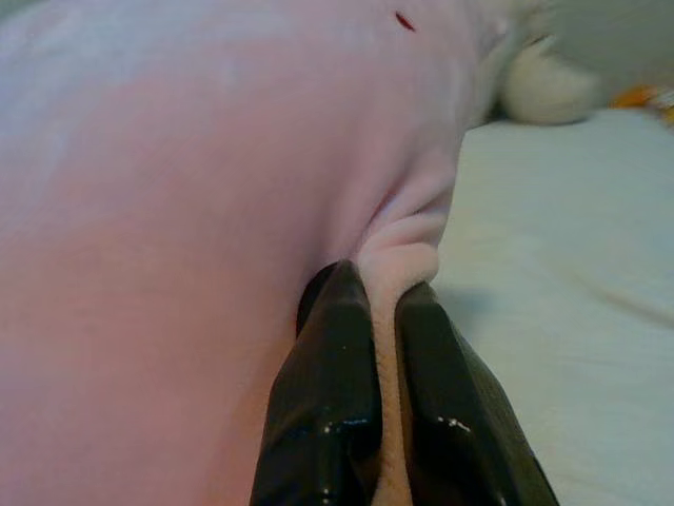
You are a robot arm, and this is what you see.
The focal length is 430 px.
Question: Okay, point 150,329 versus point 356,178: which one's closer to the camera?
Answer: point 150,329

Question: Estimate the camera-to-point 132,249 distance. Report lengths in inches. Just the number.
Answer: 3.2

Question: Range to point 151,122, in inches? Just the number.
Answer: 3.8

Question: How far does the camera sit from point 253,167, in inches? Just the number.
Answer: 3.8

